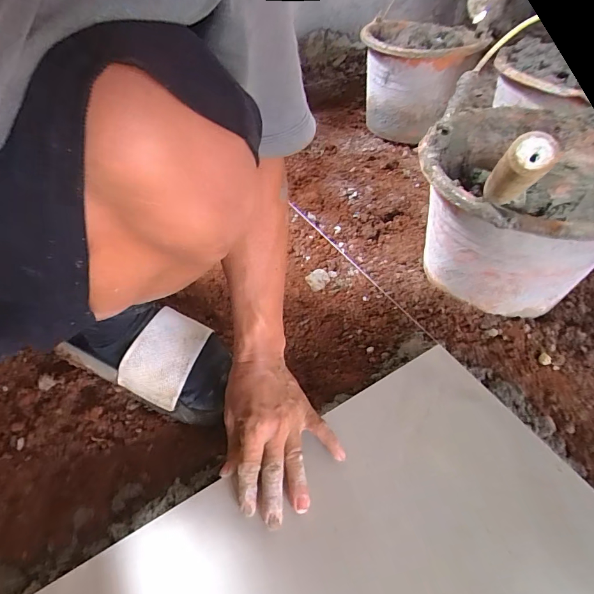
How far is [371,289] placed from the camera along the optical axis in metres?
0.580

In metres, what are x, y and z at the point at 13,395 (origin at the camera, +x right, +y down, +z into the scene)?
(-0.352, 0.123, 0.482)

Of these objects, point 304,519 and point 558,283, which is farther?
point 558,283

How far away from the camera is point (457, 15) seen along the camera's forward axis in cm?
129.0

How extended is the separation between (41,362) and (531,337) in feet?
2.119

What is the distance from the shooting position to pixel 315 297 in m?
0.577

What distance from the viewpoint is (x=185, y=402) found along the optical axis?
44.3 centimetres

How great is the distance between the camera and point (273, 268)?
38.9cm

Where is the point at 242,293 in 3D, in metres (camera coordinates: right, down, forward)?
(-0.054, -0.003, 0.386)

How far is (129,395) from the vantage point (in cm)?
47.0

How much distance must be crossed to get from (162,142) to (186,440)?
0.363 meters

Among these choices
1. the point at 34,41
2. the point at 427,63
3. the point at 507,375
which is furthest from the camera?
the point at 427,63

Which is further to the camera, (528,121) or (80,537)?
(528,121)

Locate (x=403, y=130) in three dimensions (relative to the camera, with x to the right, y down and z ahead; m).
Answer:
(0.234, -0.363, 0.846)

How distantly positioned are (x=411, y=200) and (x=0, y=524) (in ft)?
2.441

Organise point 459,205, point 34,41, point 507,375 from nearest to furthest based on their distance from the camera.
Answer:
point 34,41
point 459,205
point 507,375

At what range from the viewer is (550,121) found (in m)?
0.546

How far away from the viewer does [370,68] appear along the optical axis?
0.789 metres

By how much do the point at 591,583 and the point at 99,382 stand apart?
1.765 ft

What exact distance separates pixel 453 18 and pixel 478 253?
1260mm

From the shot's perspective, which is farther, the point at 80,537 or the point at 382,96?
the point at 382,96

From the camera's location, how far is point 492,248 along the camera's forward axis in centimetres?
45.3

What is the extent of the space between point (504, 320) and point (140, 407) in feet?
1.560
